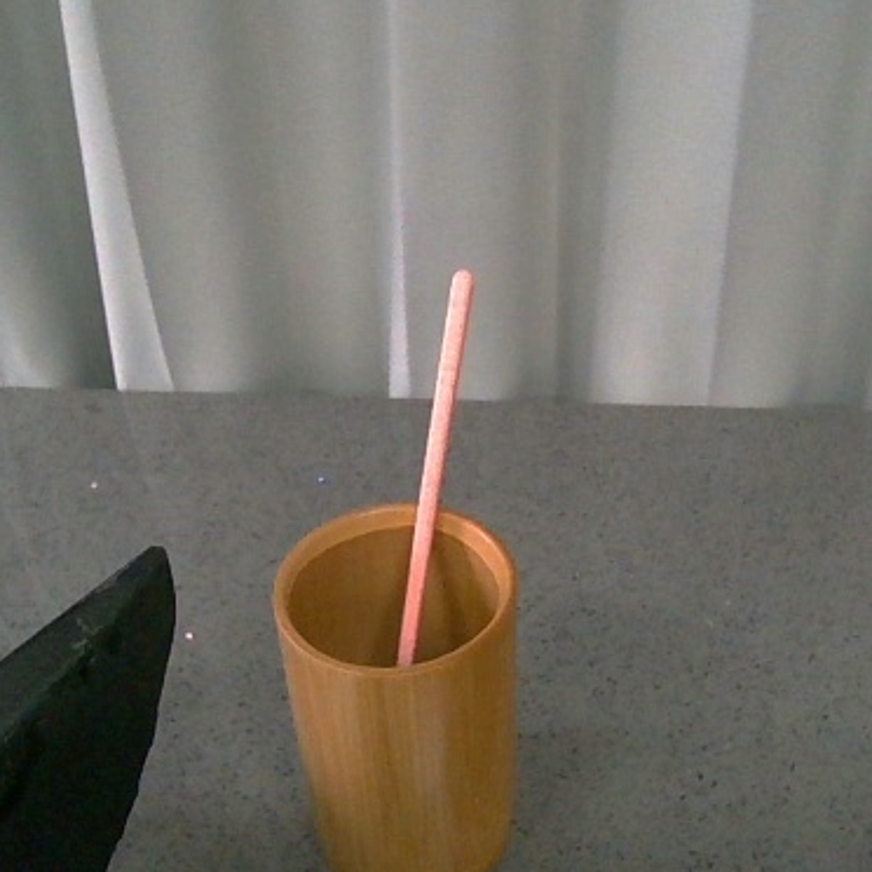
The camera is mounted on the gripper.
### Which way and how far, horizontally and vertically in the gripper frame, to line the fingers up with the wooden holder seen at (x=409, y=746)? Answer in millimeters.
To center the wooden holder seen at (x=409, y=746) on the tool axis, the gripper moves 26 mm left and 186 mm down.

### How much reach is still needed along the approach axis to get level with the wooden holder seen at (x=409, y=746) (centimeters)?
I'd say 12 cm.

